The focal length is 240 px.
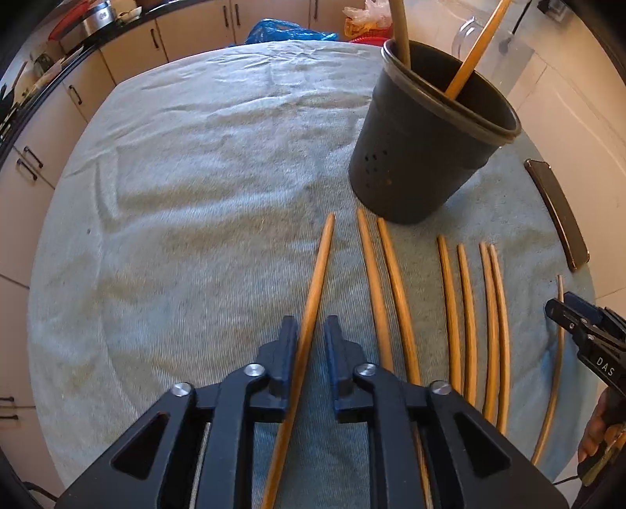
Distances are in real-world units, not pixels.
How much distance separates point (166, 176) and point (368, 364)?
0.633ft

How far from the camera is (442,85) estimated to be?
10.3cm

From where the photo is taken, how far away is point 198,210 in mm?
153

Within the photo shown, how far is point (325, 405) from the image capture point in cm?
11.9

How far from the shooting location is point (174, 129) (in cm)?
18.2

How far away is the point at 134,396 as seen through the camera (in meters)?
0.107

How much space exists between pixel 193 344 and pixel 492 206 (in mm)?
266

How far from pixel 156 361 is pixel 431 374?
0.566ft

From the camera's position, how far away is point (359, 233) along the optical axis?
0.508ft

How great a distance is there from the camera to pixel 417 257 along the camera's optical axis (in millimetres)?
153

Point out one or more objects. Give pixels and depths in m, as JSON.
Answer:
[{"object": "black holder", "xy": [427, 157], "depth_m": 0.100}]

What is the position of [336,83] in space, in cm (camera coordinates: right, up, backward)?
(2.9, 20.1, -21.7)

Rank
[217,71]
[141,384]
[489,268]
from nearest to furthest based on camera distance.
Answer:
[141,384] → [489,268] → [217,71]

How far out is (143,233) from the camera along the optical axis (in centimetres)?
14.5

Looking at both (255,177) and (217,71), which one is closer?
(255,177)

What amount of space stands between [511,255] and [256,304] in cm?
21.4

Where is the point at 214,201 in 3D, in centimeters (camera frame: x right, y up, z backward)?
(-6.8, 4.1, -15.6)

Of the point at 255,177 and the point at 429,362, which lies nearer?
the point at 429,362
